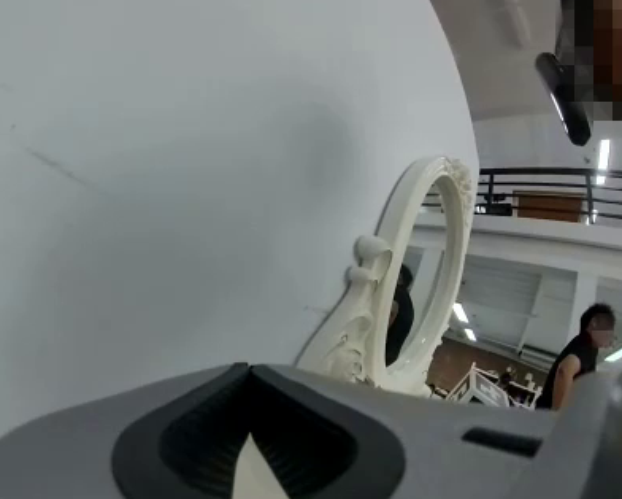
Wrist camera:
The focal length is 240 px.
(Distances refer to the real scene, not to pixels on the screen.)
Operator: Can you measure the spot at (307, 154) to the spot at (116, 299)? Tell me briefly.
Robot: Around 32.4 centimeters.
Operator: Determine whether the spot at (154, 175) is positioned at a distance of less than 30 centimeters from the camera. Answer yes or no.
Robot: Yes
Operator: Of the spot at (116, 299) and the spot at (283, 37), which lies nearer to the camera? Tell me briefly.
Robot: The spot at (116, 299), it seems.
